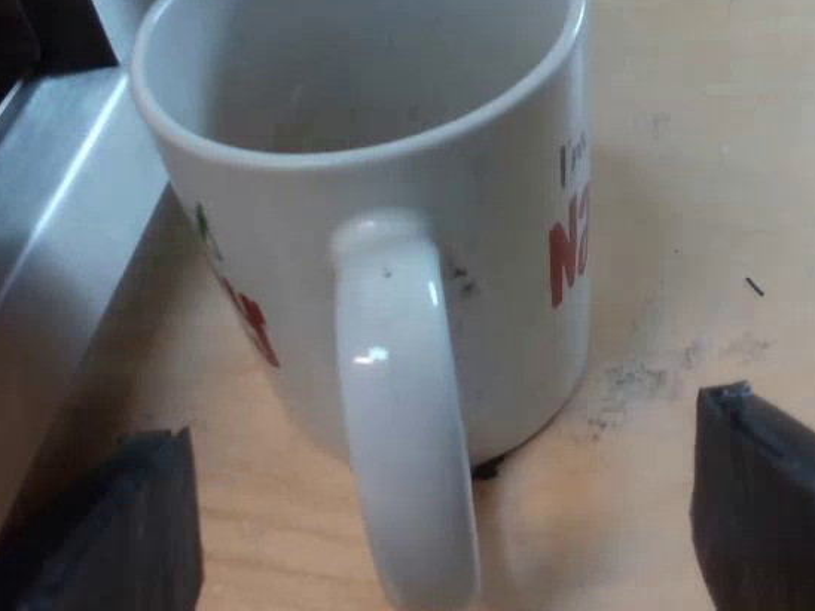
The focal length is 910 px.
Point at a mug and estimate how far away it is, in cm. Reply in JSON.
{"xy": [359, 83], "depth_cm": 21.3}
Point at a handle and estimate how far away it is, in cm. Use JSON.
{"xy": [396, 357], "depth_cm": 13.2}
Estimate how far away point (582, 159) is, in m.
0.170
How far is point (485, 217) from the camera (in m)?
0.152
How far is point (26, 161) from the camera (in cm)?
21.9
